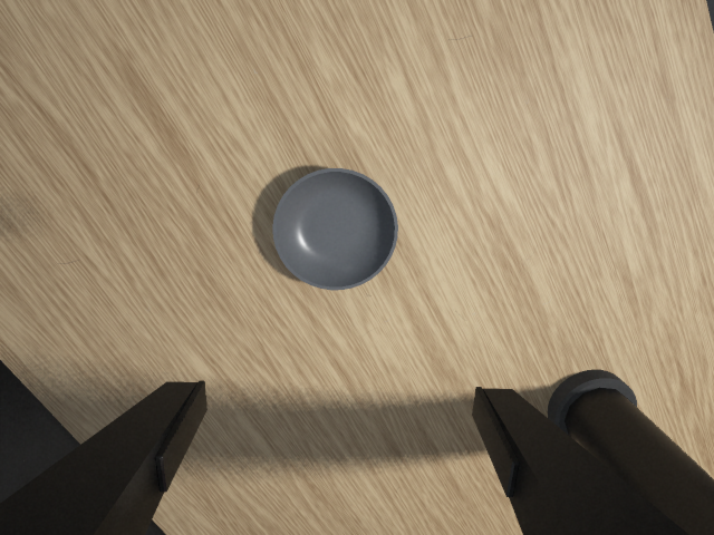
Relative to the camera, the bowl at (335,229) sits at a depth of 15.7 inches.
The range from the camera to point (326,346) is 17.4 inches.
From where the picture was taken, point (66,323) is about 16.4 inches away.
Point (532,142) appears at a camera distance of 15.4 inches.
